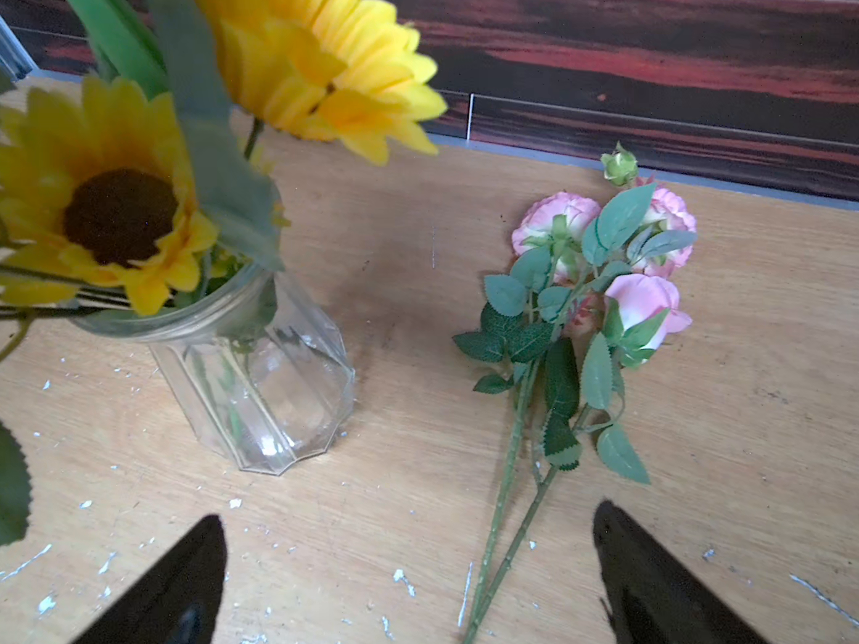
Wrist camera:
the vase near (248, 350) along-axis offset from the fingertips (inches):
4.7
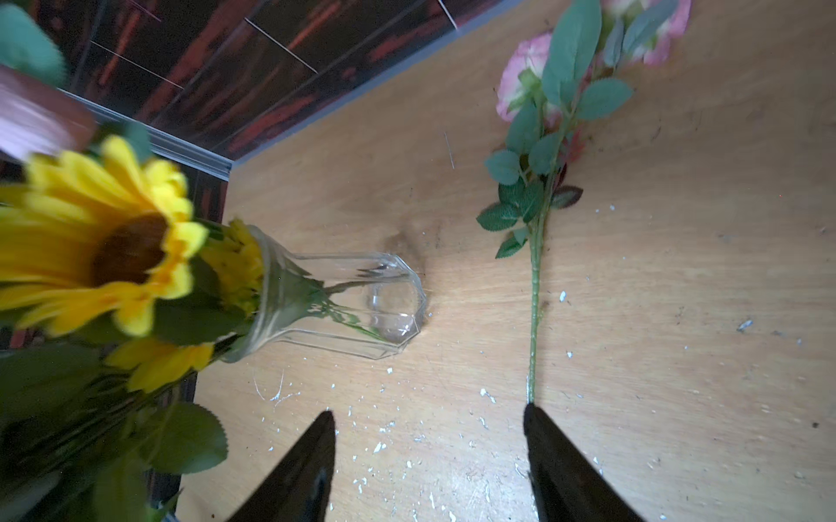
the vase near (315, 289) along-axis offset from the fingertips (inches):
5.4
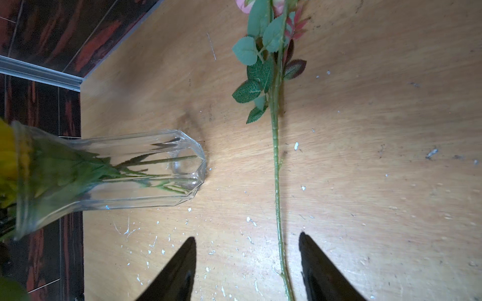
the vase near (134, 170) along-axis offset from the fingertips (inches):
4.0
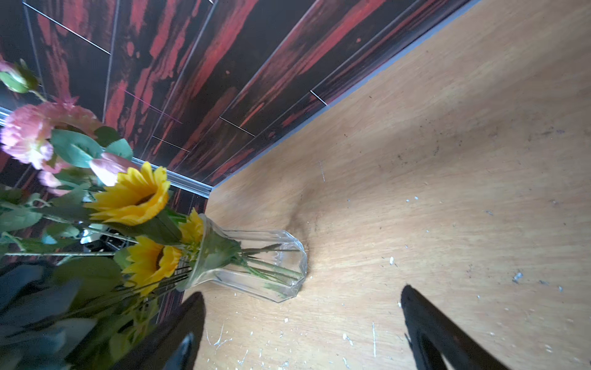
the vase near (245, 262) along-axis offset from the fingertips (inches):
6.0
